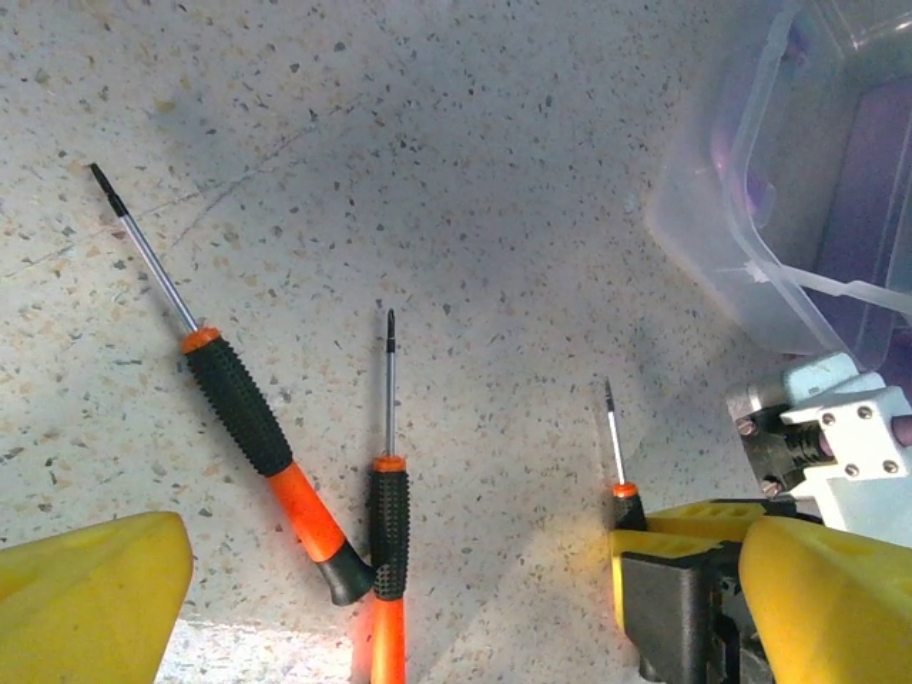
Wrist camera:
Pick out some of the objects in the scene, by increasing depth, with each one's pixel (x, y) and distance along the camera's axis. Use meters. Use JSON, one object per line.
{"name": "orange black screwdriver", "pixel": [228, 386], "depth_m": 0.155}
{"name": "orange black screwdriver", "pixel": [389, 479], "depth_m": 0.182}
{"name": "clear plastic container", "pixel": [784, 185], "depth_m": 0.346}

